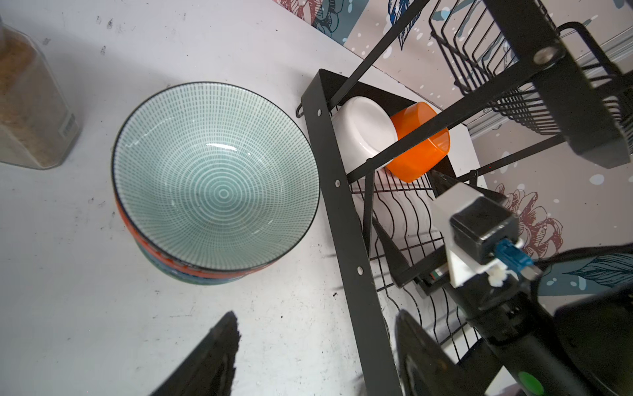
Is the dish rack near column 517, row 73 left or right of the gripper, and by how much? Use centimeters. Round it. Format: JSON Count right as positive.
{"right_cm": 12}
The teal bowl near column 216, row 175 — how far ahead of the fingertips along the approach axis? Use centimeters. Round it. Format: JSON
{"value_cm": 10}
quick check: the teal bowl near column 216, row 175 left or right of the tool tip
Format: JSON
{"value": "left"}
up or down, gripper frame, gripper line to the dish rack near column 517, row 73, how far
Use centimeters. Round it. Format: JSON Count up as positive.
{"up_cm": 9}
